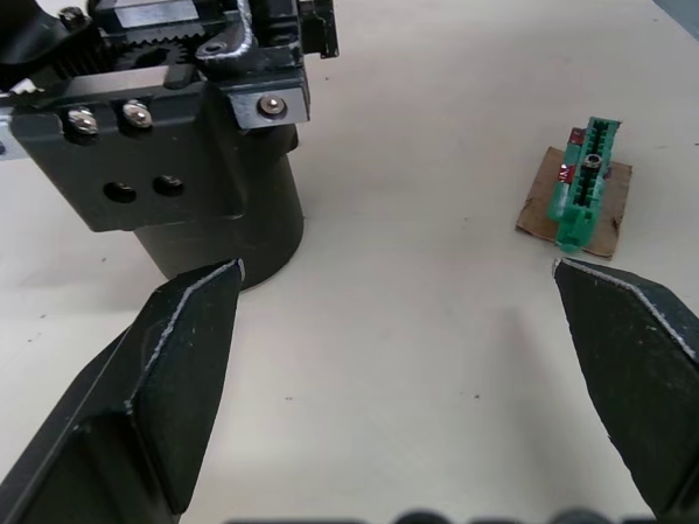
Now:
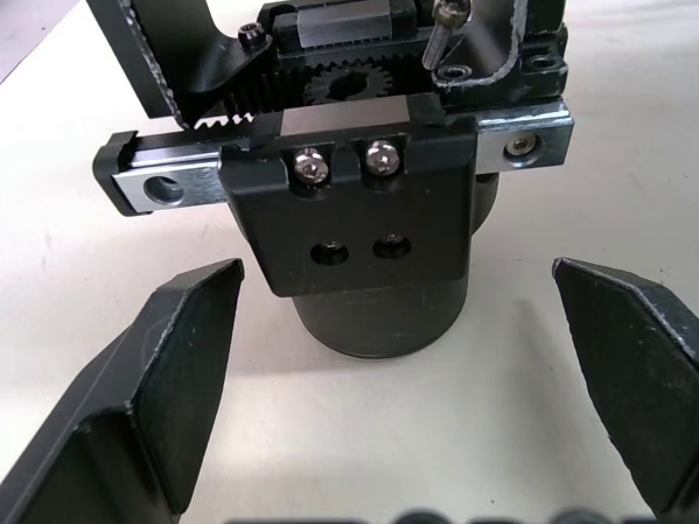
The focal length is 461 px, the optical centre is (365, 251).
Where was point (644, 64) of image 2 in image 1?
[498, 52]
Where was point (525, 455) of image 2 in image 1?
[330, 370]
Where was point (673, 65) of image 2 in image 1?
[521, 54]
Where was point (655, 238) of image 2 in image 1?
[469, 199]
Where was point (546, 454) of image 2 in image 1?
[347, 369]
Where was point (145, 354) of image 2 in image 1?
on the gripper
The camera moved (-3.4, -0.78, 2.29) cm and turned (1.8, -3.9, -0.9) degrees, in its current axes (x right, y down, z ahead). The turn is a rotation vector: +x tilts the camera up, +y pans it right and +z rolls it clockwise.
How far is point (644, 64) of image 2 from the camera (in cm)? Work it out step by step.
Match in image 1: (498, 52)
Lens distortion: small
With the camera's turn undone = (498, 52) rotated by (-1.8, 3.9, 0.9) degrees = (534, 67)
Parallax in x = 534 - 644 = -110 px
Pixels from centre = 534 - 365 = 169 px
Depth = (focal length * move right - pixels from centre * move ahead) / parallax = (461 * (-3.4) - 169 * 2.29) / (-110) = (-1567.4 - 387.01) / (-110) = -1954.41 / (-110) = 17.8 cm
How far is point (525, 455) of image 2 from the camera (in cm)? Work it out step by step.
Match in image 1: (330, 370)
Lens distortion: small
With the camera's turn undone = (330, 370) rotated by (-1.8, 3.9, 0.9) degrees = (359, 385)
Parallax in x = 359 - 525 = -166 px
Pixels from centre = 359 - 365 = -6 px
Depth = (focal length * move right - pixels from centre * move ahead) / parallax = (461 * (-3.4) - (-6) * 2.29) / (-166) = (-1567.4 - (-13.74)) / (-166) = -1553.66 / (-166) = 9.4 cm
